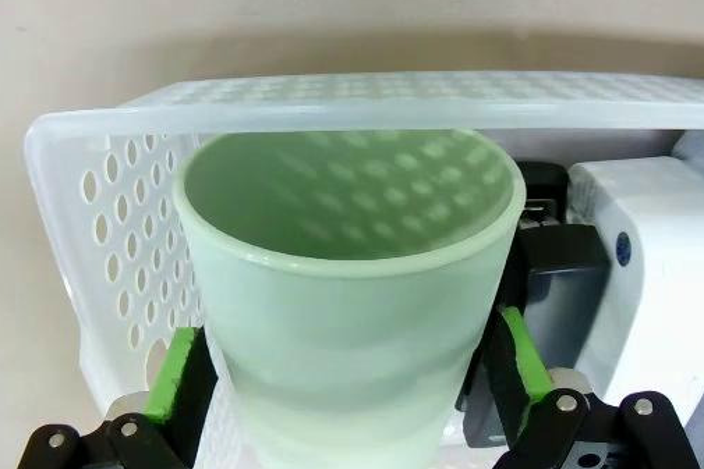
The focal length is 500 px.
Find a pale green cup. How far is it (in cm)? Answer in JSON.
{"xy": [292, 223], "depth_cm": 13.4}
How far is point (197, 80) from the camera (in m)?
0.169
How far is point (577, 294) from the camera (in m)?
0.133
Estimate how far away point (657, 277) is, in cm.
11.5
